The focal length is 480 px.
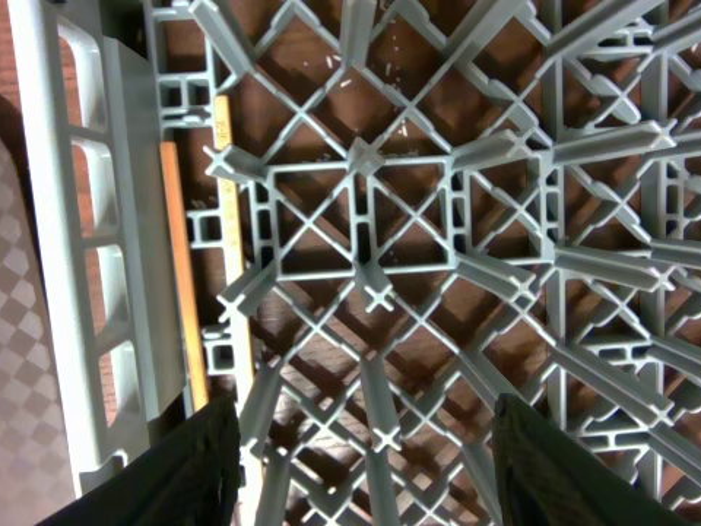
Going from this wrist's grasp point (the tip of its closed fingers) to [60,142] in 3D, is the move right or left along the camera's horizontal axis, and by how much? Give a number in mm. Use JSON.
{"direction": "left", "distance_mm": 96}

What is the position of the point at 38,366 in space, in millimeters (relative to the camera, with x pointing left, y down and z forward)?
(171, 56, 260)

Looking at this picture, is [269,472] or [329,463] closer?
[269,472]

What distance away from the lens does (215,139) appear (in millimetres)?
231

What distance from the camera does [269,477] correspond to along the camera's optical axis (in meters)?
0.239

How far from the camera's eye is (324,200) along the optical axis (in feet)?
0.766

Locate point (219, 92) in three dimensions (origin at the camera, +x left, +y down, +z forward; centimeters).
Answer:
(6.4, -8.3, 23.1)

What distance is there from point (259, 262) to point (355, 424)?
10.8 centimetres

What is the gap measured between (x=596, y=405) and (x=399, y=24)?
23.1 cm

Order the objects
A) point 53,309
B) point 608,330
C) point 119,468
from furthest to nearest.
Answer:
1. point 608,330
2. point 119,468
3. point 53,309

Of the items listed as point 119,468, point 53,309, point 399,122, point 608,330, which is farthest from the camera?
point 608,330

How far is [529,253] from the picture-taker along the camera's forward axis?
10.00 inches

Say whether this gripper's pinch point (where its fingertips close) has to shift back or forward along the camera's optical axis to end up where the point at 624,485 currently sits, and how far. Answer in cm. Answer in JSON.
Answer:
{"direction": "back", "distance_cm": 3.5}

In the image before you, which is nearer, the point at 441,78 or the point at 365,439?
the point at 441,78

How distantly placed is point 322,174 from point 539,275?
0.412 ft

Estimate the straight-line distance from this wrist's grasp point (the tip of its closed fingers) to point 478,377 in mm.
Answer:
137

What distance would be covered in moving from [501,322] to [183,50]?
0.215m

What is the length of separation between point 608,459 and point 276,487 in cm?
18.8

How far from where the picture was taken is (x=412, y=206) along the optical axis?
0.785 feet

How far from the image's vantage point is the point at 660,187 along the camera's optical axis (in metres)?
0.243

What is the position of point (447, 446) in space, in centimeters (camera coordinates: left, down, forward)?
(-5.6, 10.6, 27.4)

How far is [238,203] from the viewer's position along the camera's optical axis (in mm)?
233

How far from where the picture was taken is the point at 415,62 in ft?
0.805

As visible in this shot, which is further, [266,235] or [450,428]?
[450,428]

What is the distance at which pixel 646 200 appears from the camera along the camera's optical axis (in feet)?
0.815

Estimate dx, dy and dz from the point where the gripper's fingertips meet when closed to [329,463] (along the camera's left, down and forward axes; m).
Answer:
(0.013, 0.081, 0.178)

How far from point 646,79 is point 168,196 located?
0.249m
